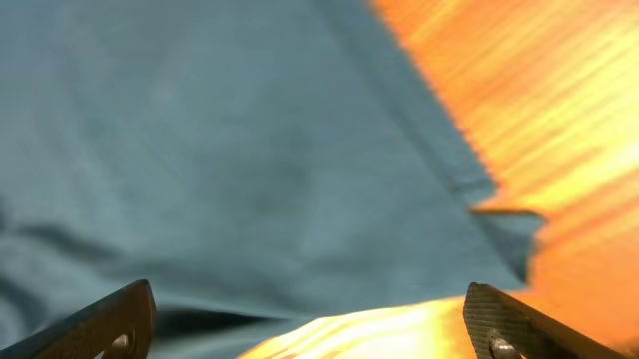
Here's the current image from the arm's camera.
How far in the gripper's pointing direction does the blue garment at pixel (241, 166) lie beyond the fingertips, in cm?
12.9 centimeters
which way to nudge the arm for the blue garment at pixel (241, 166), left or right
left
